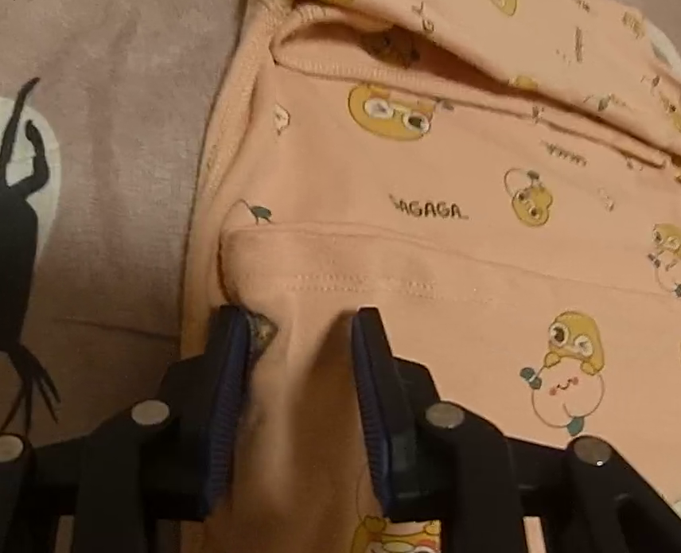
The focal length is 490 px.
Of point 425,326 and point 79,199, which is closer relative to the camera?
point 79,199

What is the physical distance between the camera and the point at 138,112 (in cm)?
13.3

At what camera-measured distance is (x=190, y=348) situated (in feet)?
0.39

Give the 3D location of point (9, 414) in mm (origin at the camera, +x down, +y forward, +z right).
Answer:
(37, 97, -79)

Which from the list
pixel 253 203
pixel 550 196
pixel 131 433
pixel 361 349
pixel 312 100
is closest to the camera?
pixel 131 433

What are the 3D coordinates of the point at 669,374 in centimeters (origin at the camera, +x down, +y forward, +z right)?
(5.1, 18.6, 15.2)

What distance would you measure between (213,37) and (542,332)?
6.17 inches

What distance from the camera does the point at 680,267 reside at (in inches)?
8.99

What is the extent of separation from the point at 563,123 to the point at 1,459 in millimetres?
250

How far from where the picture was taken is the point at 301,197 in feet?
0.47

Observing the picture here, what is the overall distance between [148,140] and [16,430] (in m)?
0.09

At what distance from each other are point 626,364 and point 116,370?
18.8 cm

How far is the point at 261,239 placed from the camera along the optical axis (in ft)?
0.41

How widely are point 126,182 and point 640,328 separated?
0.700ft

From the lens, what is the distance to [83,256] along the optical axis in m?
0.12

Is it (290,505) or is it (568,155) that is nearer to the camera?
(290,505)

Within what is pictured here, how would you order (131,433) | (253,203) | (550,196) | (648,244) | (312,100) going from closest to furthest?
(131,433), (253,203), (312,100), (550,196), (648,244)

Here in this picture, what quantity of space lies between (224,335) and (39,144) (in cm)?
7.9

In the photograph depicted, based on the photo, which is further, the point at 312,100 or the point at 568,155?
the point at 568,155

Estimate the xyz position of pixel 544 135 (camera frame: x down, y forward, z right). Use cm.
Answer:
(-6.3, 21.0, 9.7)

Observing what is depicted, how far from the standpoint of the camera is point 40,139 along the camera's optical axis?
0.385 feet

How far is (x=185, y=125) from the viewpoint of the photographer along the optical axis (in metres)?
0.14

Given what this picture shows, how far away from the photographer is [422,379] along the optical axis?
0.10m
